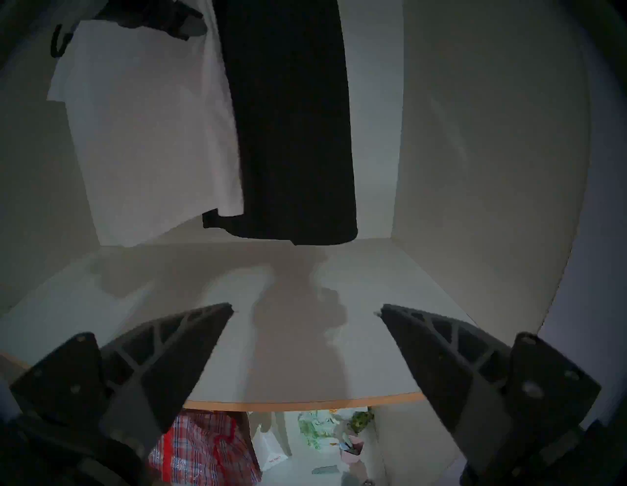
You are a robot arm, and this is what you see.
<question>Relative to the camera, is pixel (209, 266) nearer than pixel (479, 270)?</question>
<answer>no</answer>
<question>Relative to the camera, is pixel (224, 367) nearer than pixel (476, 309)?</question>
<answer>yes</answer>
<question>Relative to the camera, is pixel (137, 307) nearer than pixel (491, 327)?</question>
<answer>no</answer>
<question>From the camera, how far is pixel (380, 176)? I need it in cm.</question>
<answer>68.8 cm</answer>
